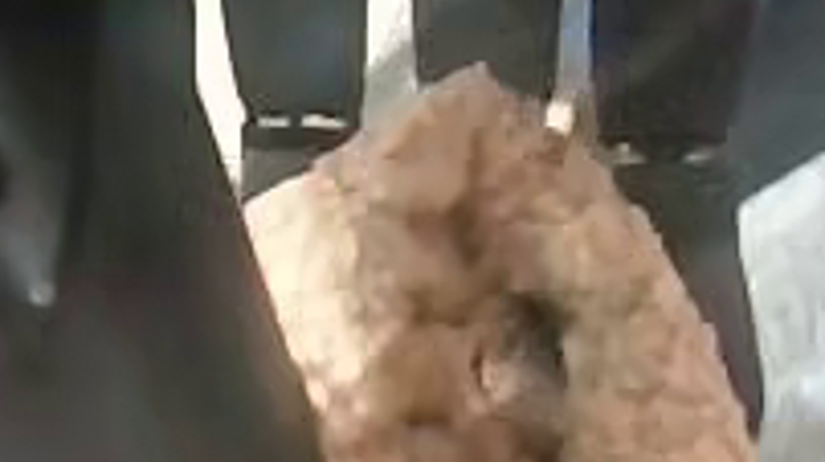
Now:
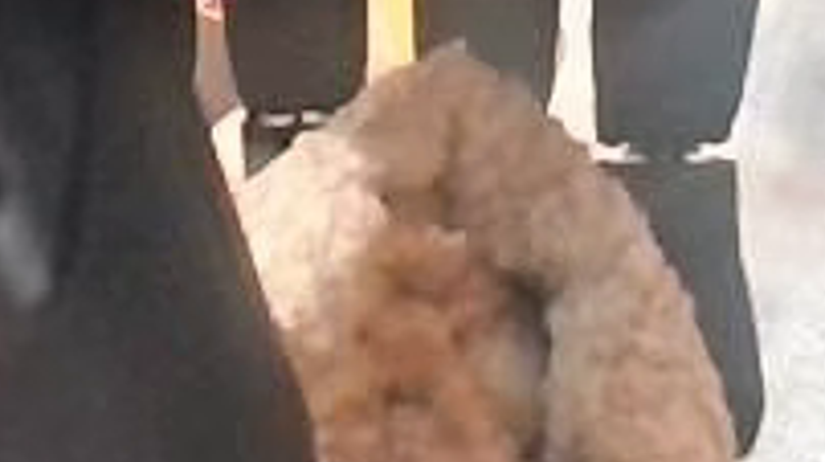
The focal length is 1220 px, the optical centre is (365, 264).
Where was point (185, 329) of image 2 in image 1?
on the gripper
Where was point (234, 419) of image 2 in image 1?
on the gripper
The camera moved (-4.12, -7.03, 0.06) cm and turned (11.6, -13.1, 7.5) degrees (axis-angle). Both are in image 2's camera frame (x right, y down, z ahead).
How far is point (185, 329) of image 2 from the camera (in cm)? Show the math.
Same point in image 1: it moves with the camera, so can't triangulate
Depth by eye ≈ 6.2 cm
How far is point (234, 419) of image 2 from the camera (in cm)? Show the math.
Same point in image 1: it moves with the camera, so can't triangulate
Depth by eye ≈ 6.7 cm
